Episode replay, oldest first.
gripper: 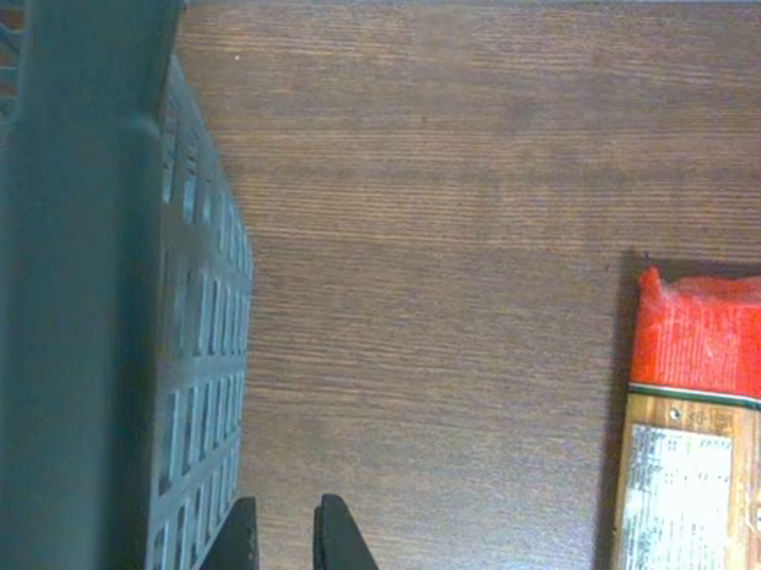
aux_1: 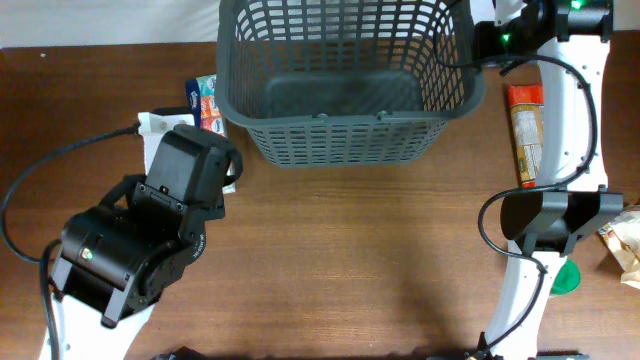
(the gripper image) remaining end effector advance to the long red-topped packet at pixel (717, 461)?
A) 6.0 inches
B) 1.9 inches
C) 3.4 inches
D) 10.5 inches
A)
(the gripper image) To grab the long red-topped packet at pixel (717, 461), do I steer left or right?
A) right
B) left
A)
